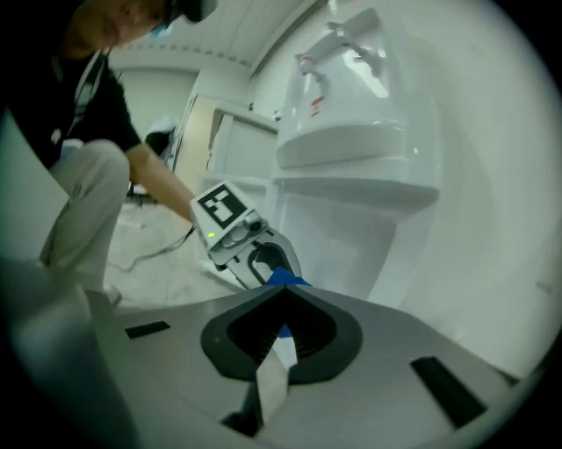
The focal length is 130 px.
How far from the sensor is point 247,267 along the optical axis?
0.585 feet

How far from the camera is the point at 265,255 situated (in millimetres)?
216

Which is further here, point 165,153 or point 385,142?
point 165,153

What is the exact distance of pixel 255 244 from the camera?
0.669ft

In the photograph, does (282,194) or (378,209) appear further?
(282,194)

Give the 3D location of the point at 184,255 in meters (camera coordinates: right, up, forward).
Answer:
(-0.485, -0.169, 0.563)

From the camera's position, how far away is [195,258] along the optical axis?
45.9 cm

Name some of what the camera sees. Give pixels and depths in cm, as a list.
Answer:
- cloth (286,281): 15.9 cm

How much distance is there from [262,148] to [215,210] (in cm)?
69.3

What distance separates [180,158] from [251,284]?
85.33 inches

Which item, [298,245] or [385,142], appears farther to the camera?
[298,245]

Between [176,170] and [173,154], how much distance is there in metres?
0.23

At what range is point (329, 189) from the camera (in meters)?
0.20

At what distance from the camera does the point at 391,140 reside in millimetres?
86

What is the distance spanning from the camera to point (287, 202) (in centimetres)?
30.3

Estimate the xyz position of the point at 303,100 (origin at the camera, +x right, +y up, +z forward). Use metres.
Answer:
(0.048, 0.280, 0.240)

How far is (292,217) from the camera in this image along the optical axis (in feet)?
1.04

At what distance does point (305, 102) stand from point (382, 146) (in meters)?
0.25
